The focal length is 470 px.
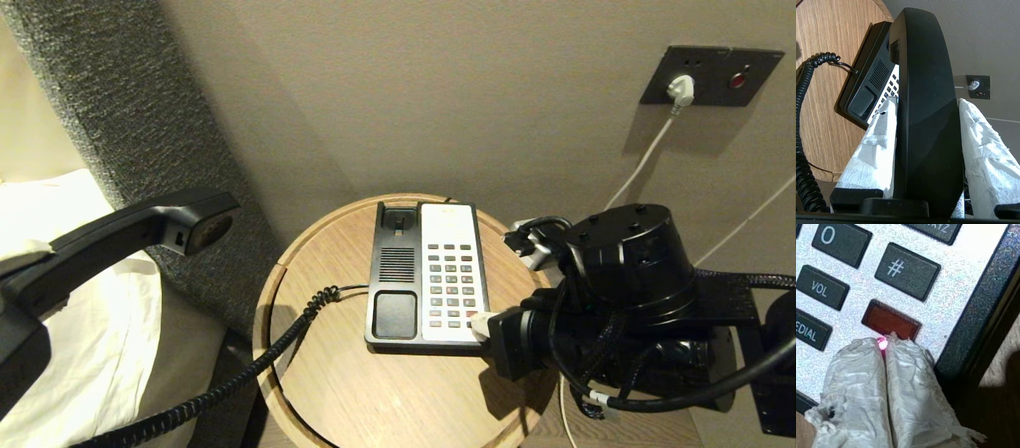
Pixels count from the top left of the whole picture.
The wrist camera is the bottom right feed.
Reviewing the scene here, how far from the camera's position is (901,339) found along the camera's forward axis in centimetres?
12.7

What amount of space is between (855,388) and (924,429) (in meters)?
0.017

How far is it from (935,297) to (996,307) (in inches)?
0.61

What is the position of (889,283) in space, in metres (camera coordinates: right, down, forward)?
(-0.005, -0.014, 0.129)

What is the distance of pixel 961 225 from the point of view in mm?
123

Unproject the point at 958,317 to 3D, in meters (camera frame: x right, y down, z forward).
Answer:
(0.012, -0.004, 0.126)

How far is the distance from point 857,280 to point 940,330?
0.087 ft

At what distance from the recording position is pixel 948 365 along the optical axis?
0.418ft

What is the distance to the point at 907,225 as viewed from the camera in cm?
12.6

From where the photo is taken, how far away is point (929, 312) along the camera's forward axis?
0.417 feet

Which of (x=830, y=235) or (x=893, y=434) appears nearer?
(x=893, y=434)

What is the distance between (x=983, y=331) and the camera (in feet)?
0.412

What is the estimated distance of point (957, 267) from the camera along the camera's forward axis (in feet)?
0.408

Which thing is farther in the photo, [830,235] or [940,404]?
[830,235]

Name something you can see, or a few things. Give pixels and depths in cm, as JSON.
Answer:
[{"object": "red key", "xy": [889, 321], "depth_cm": 13.0}]

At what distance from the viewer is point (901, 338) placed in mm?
128
